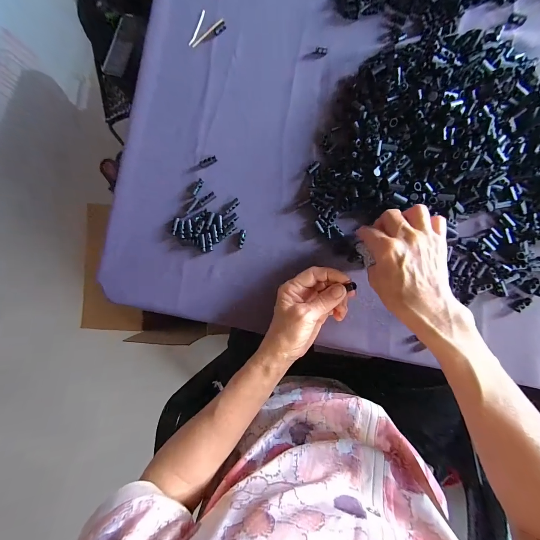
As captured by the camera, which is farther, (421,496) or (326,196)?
(326,196)

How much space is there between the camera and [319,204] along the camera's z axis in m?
0.334

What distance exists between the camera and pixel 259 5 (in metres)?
0.375

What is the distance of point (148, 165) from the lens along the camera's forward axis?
370mm

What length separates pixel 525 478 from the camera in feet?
0.713

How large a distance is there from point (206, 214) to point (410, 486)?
37.4 cm

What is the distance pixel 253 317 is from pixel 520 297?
31.3 centimetres

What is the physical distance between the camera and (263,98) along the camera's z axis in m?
0.368

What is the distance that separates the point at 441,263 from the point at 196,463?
32.7 centimetres

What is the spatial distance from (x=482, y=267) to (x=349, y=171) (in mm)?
191

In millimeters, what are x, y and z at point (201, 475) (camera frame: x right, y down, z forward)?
(-75, 225, 285)

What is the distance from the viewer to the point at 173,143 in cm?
37.5

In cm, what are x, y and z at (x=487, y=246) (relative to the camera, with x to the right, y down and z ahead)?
(25.3, -2.7, 30.4)

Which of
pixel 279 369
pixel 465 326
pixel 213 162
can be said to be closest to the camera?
pixel 465 326

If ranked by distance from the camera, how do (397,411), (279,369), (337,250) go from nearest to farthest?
(279,369) < (337,250) < (397,411)

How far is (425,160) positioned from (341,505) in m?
0.365

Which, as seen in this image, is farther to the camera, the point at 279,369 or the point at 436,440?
the point at 436,440

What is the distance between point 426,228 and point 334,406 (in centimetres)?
23.8

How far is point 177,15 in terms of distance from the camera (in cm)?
39.2

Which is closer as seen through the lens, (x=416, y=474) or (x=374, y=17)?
(x=416, y=474)

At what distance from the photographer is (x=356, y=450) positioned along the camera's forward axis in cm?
27.7

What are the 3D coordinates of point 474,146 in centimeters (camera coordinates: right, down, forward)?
(22.9, -13.8, 29.3)

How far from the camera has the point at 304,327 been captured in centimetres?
27.3
